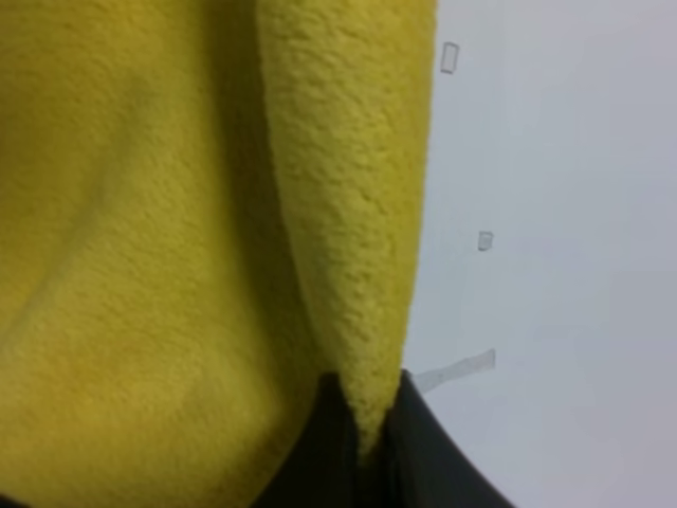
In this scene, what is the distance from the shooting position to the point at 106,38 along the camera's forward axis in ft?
0.484

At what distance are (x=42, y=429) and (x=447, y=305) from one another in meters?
0.145

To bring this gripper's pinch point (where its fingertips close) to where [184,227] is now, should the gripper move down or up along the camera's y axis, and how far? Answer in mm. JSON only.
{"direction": "up", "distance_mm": 36}

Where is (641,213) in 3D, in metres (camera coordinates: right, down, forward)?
(0.124, -0.017, 0.269)

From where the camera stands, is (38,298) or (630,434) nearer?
(630,434)

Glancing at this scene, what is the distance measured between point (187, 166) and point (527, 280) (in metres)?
0.154

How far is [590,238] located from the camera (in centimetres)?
26.1

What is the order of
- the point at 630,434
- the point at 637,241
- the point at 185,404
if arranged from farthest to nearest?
the point at 637,241 → the point at 185,404 → the point at 630,434

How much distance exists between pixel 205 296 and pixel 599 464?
91 mm

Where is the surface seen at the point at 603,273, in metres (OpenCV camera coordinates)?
(0.108, 0.008, 0.268)

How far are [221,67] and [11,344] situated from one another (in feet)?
0.255

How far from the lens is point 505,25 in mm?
224

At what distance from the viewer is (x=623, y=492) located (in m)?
0.093

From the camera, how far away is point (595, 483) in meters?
0.102

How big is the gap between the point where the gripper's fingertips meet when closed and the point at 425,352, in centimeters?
12.5

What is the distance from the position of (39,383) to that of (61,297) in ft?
0.063

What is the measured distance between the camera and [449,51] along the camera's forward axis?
21.8 cm

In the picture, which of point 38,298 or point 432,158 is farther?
point 432,158

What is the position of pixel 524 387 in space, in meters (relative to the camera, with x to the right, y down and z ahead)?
(0.075, 0.055, 0.265)

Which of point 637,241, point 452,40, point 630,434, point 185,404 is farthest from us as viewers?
point 637,241

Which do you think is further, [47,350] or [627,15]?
[627,15]

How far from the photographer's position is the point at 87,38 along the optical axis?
147mm

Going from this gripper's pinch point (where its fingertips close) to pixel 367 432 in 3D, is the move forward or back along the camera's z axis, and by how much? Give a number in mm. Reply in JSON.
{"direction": "back", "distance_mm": 27}

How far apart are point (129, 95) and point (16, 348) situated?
0.062m

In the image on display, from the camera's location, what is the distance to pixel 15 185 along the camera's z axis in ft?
0.490

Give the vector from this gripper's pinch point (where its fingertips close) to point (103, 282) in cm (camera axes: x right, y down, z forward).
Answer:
(-5.6, -2.4, 2.7)

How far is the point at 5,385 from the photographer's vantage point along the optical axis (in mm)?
143
